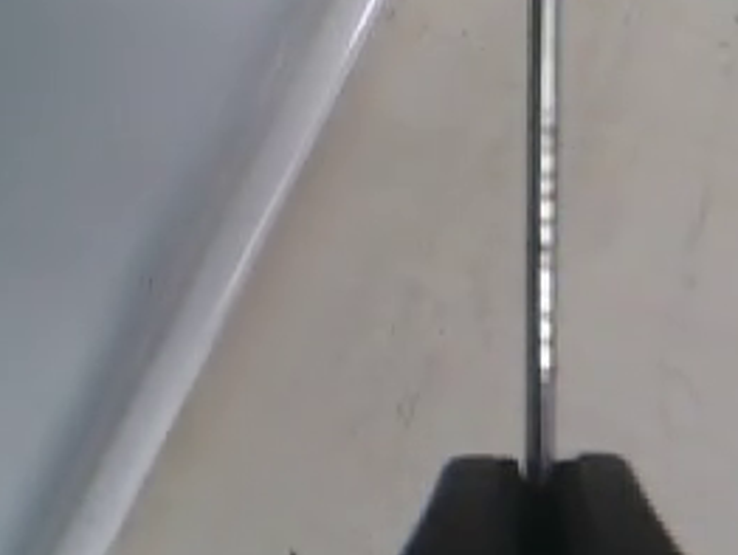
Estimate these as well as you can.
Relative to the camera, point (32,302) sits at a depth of 24 centimeters.
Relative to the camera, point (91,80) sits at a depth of 23 centimeters.
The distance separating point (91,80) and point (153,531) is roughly 7 centimeters.
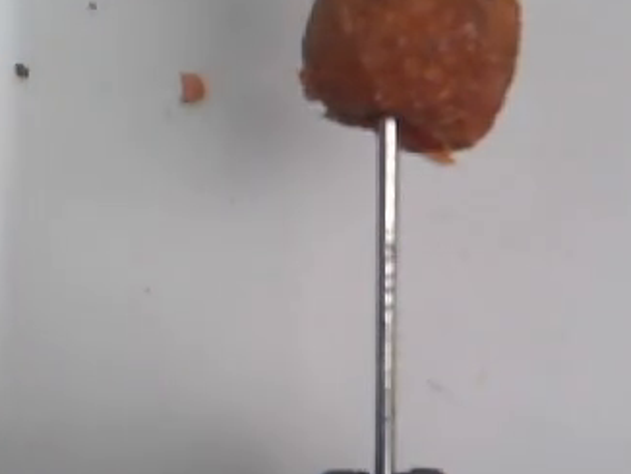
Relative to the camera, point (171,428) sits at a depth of 18 centimeters.
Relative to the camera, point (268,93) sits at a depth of 17 centimeters.
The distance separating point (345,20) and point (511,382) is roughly 7 centimeters.
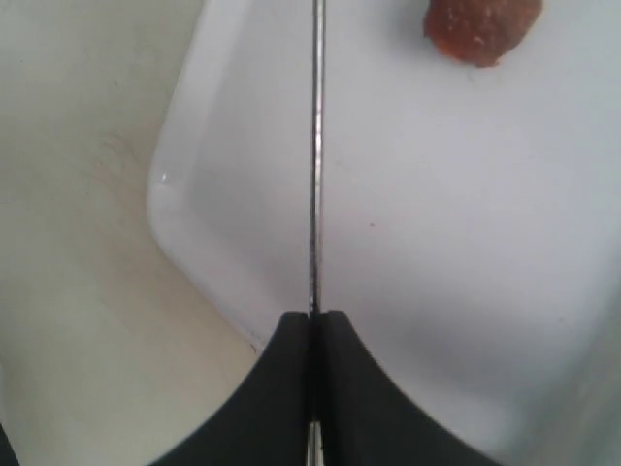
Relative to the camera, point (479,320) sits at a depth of 12 centimeters.
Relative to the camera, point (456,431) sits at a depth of 13 centimeters.
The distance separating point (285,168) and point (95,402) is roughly 17 centimeters.
